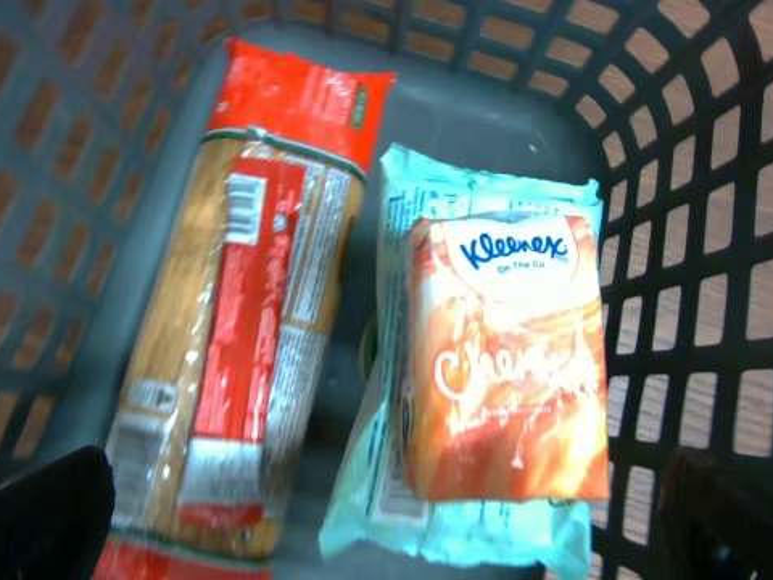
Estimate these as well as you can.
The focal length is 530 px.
Q1. The barcode at <245, 187> or the soft green packet: which one is nearer the fingertips?
A1. The soft green packet — that one's closer.

